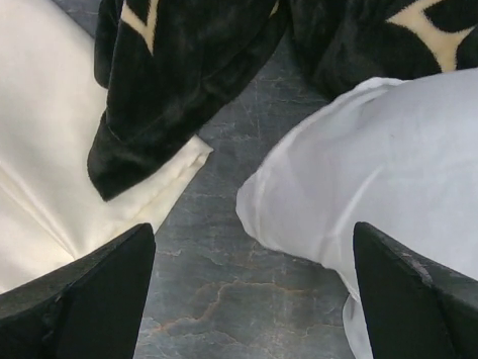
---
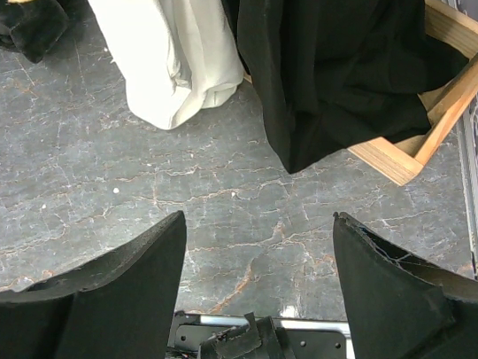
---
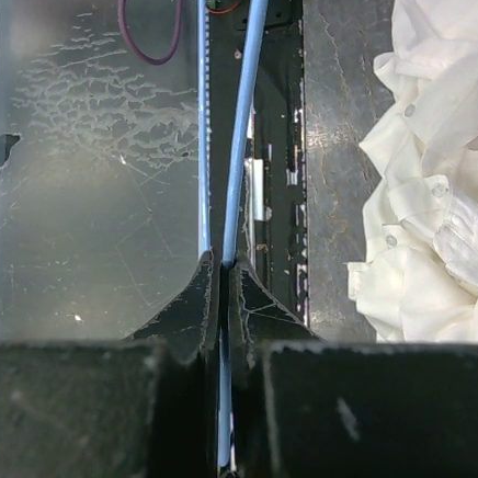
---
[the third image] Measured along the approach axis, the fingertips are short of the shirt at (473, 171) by 170 mm.
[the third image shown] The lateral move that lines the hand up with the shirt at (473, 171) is 204 mm to the right.
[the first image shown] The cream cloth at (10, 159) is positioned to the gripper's left.
